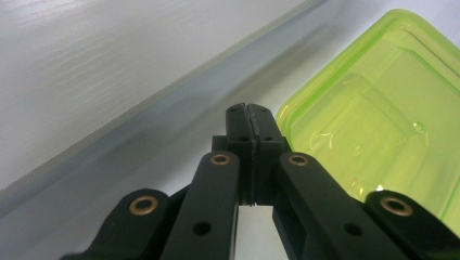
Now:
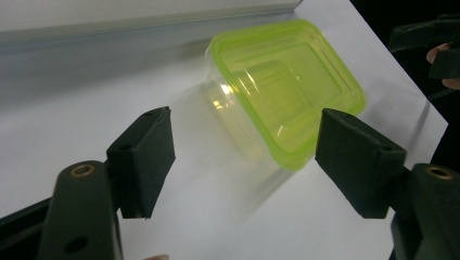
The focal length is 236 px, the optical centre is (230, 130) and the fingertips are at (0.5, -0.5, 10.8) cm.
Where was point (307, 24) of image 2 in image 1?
[401, 14]
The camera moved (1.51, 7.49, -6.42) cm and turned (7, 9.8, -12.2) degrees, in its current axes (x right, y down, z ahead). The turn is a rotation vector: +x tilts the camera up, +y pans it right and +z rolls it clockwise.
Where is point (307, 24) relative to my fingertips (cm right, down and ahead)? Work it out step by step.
In image 1: (401, 14)
Lens distortion: small
Corrected for the turn = (401, 14) rotated by (-7, -9.8, 12.2) degrees = (355, 86)
Parallax in y = 86 - 24 = 62 px
Pixels from centre = 86 - 130 = -44 px
Depth = (focal length · move down - pixels from centre · move ahead) / parallax = (236 · 7.49 - (-44) · (-6.42)) / 62 = (1767.64 - 282.48) / 62 = 1485.16 / 62 = 24.0 cm
Right of the camera = (x - centre x) · depth / focal length = (307 - 230) · 24.0 / 236 = 7.8 cm
Down from the camera = (y - centre y) · depth / focal length = (24 - 130) · 24.0 / 236 = -10.8 cm
From the fingertips = (right, down, depth) - fingertips = (7.8, -10.8, 24.0) - (0.5, -0.5, 10.8) = (7.3, -10.3, 13.2) cm
Is that point where the fingertips would close? no
